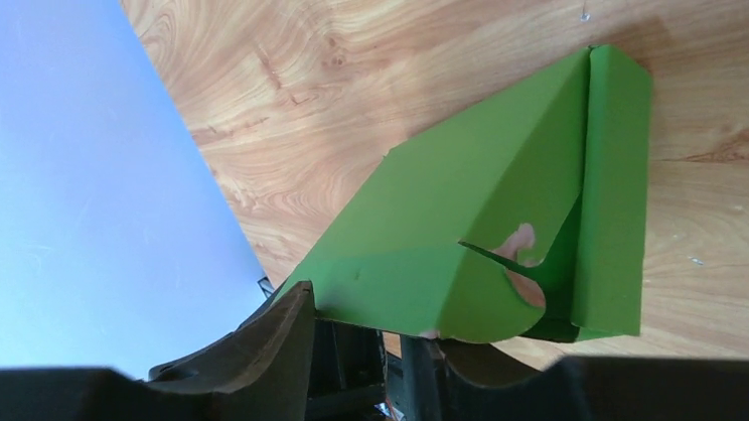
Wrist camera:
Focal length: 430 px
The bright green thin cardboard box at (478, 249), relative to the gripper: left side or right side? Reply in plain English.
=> It's right for the bright green thin cardboard box at (478, 249).
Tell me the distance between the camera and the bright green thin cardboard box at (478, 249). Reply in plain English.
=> Approximately 10.5 centimetres.
